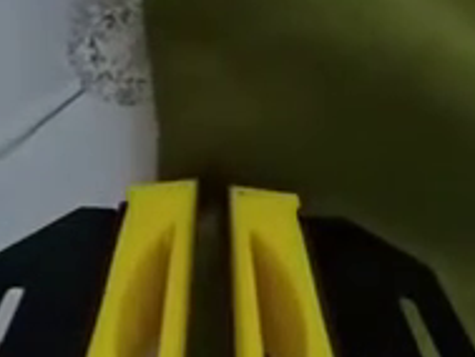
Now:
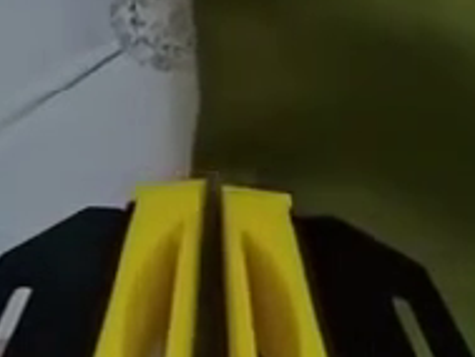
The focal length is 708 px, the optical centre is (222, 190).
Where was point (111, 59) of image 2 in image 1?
[74, 98]
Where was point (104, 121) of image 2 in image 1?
[70, 164]
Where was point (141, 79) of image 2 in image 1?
[106, 116]
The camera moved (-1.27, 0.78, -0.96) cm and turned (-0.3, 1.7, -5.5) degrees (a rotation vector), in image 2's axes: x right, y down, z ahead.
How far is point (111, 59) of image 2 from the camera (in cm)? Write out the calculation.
Same point in image 1: (74, 98)
Lens distortion: small
Corrected for the turn = (74, 98) rotated by (0.3, -1.7, 5.5) degrees = (62, 79)
Parallax in x = 62 - 111 = -49 px
Pixels from centre = 62 - 222 = -160 px
Depth = (focal length * move right - pixels from centre * move ahead) / parallax = (708 * (-1.27) - (-160) * (-0.96)) / (-49) = (-899.16 - 153.6) / (-49) = -1052.76 / (-49) = 21.5 cm
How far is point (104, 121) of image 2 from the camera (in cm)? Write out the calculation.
Same point in image 1: (70, 164)
Lens distortion: small
Corrected for the turn = (70, 164) rotated by (0.3, -1.7, 5.5) degrees = (51, 145)
Parallax in x = 51 - 104 = -53 px
Pixels from centre = 51 - 222 = -171 px
Depth = (focal length * move right - pixels from centre * move ahead) / parallax = (708 * (-1.27) - (-171) * (-0.96)) / (-53) = (-899.16 - 164.16) / (-53) = -1063.32 / (-53) = 20.1 cm
